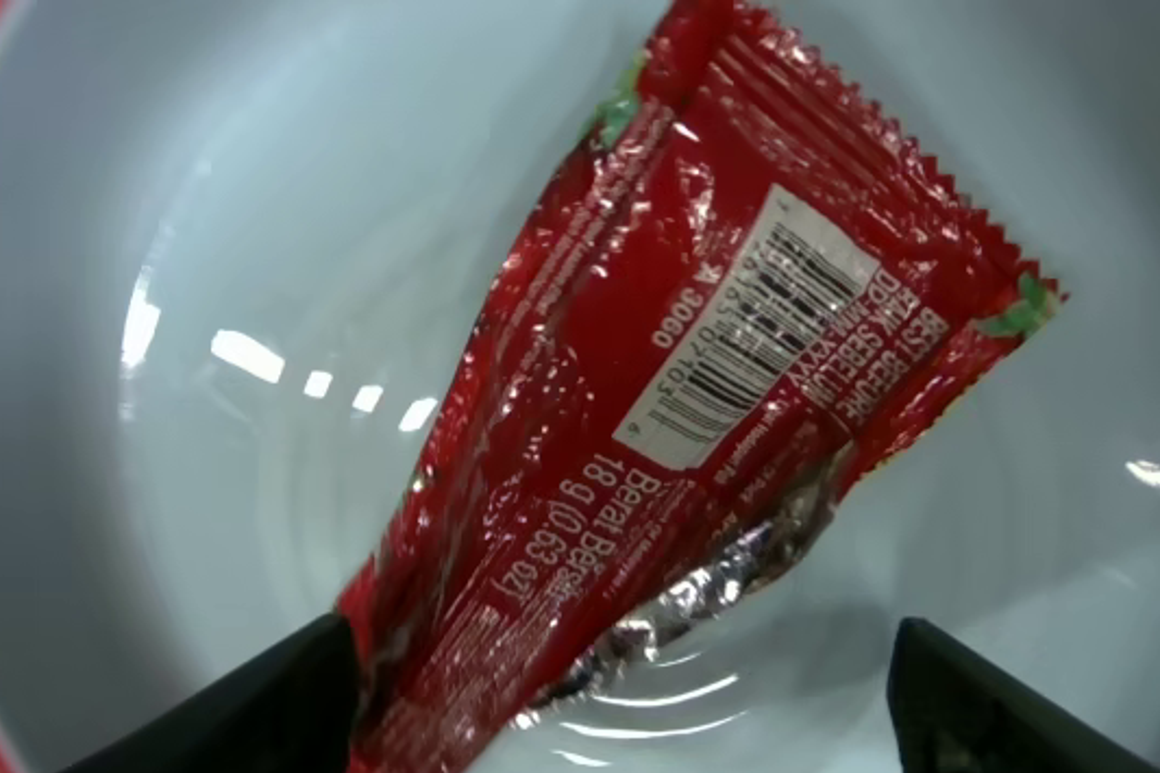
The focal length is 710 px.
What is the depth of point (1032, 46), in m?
0.07
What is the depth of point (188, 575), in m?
0.11
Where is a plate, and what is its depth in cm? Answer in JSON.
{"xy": [240, 175], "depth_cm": 8.4}
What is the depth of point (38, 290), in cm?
8.4
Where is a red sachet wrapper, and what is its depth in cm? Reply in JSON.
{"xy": [762, 295], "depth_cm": 8.2}
